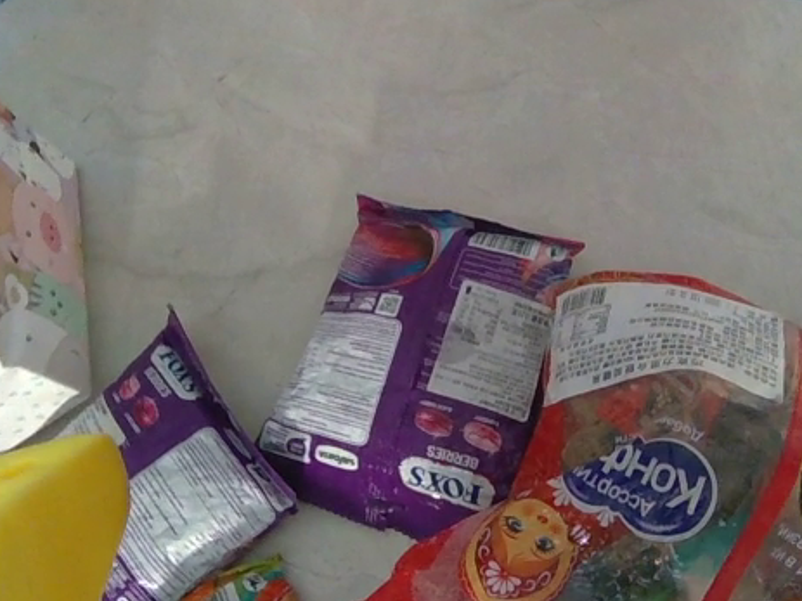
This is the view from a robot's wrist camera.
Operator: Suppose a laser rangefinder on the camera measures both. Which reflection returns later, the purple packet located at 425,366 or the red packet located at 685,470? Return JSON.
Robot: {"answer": "the purple packet"}
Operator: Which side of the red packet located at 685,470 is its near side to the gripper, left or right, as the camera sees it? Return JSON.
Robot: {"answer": "left"}
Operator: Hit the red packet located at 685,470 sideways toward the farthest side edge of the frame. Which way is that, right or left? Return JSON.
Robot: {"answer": "left"}
